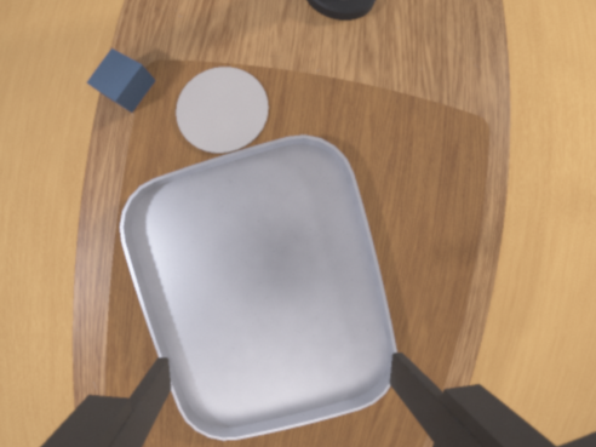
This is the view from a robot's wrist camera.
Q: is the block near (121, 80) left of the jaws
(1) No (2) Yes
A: (2) Yes
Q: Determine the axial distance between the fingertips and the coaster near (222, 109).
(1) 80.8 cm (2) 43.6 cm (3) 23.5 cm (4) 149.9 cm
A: (3) 23.5 cm
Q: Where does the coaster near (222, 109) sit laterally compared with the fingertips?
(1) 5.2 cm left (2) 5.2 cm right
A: (1) 5.2 cm left
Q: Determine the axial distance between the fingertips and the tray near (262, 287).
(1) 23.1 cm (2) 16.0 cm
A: (1) 23.1 cm
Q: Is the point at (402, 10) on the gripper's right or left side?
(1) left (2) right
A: (2) right
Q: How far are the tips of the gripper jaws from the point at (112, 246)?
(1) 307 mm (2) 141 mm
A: (1) 307 mm
